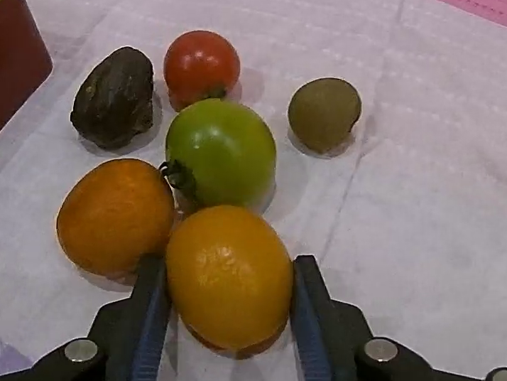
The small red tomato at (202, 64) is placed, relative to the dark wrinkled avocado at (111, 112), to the right in this shot.
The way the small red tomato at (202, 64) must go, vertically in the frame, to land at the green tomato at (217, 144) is down.
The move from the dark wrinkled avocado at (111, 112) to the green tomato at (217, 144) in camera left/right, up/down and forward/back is 3.9 centimeters right, 1.2 centimeters down and 2.7 centimeters back.
